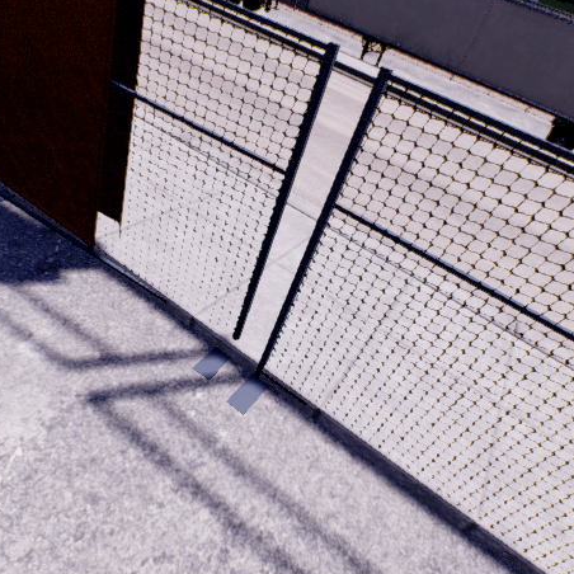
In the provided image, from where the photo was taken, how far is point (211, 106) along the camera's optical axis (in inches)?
327

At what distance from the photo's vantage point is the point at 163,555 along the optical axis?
2112 mm

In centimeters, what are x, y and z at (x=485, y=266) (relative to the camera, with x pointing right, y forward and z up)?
(305, 644, 31)

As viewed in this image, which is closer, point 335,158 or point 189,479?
point 189,479

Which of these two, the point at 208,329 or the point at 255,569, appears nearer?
the point at 255,569

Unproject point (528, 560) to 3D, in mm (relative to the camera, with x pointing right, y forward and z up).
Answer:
(1539, 2613, -1753)

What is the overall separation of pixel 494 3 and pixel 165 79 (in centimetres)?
1392

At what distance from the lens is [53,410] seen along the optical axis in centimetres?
251

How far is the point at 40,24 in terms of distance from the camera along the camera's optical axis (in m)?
2.61

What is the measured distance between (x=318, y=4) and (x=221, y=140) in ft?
67.2

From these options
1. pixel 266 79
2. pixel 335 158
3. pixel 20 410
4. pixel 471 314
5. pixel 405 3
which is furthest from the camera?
pixel 405 3

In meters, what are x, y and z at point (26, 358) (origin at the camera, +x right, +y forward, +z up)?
(-1.81, 2.72, -0.50)

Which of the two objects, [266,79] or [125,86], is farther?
[266,79]

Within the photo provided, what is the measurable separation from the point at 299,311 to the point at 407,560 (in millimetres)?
2051

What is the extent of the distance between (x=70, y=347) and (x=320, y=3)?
21083 millimetres

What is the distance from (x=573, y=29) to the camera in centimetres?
1502

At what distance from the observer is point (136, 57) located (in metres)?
2.67

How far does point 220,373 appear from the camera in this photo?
10.3ft

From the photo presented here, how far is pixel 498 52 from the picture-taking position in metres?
16.3

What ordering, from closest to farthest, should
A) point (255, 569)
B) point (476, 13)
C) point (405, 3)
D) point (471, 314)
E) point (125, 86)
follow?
1. point (255, 569)
2. point (125, 86)
3. point (471, 314)
4. point (476, 13)
5. point (405, 3)

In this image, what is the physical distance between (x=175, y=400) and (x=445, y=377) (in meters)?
2.39

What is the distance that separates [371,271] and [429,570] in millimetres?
2965

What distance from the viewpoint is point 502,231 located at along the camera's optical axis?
25.6 ft
